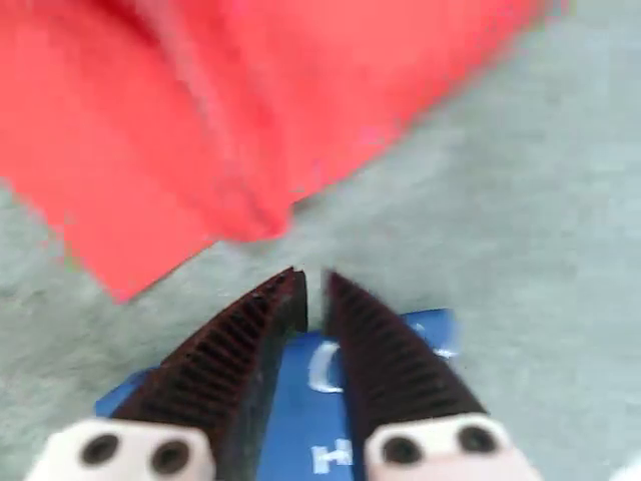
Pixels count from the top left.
<question>Quick check: how far is pixel <68, 248> from pixel <412, 196>? I need it in inches. No need to be exact. Just the number.</question>
<answer>5</answer>
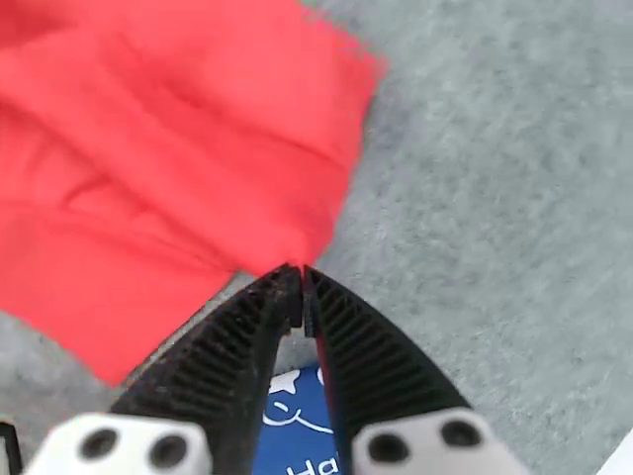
<question>Quick check: how far is pixel <184, 203> from pixel <22, 313>? I need it in inches. No need to be exact. Just the number.</question>
<answer>4</answer>
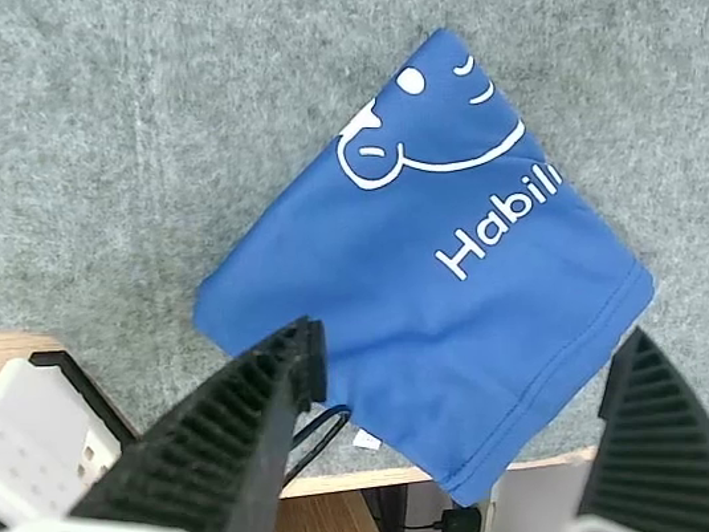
<question>Quick check: how far is pixel <664, 271> from pixel <574, 182>? I need it in inches. No need to be exact. Just the number.</question>
<answer>3</answer>
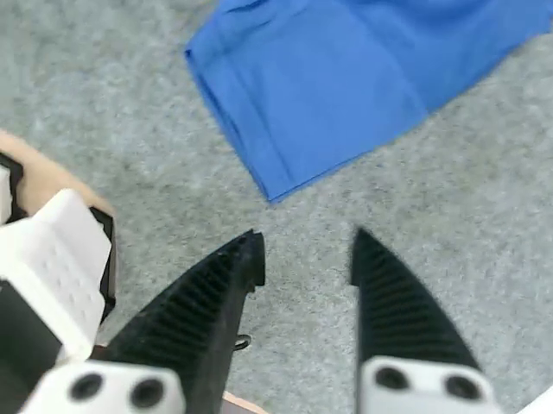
<question>Quick check: how far is pixel <518, 142> from pixel <490, 369>? I need it in inches. No need to be exact. Just the number.</question>
<answer>9</answer>
